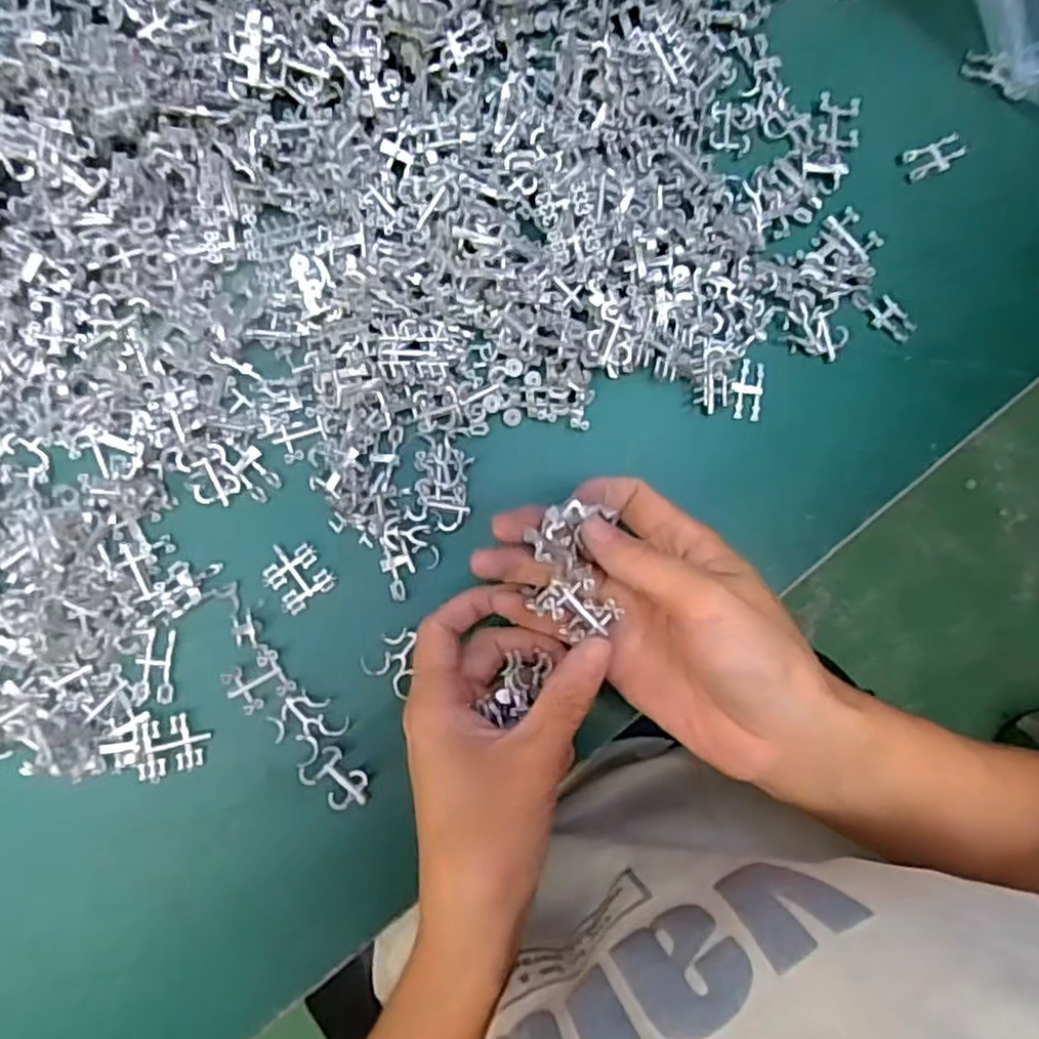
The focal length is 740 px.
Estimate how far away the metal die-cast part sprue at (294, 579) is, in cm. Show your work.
Opposite edges: (273, 545), (313, 599)
Physical span ≈ 3.1 cm
Span in pixels = √((313 − 273)² + (599 − 545)²) = 67 px
Depth = focal length × physical span / span in pixels = 740 × 3.1 / 67 = 34.2 cm
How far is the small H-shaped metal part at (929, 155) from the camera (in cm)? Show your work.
Opposite edges: (904, 170), (968, 146)
Physical span ≈ 3.5 cm
Span in pixels = √((968 − 904)² + (170 − 146)²) = 68 px
Depth = focal length × physical span / span in pixels = 740 × 3.5 / 68 = 38.1 cm
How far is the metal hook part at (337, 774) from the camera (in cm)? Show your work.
Opposite edges: (314, 756), (365, 804)
Physical span ≈ 3.2 cm
Span in pixels = √((365 − 314)² + (804 − 756)²) = 70 px
Depth = focal length × physical span / span in pixels = 740 × 3.2 / 70 = 33.8 cm
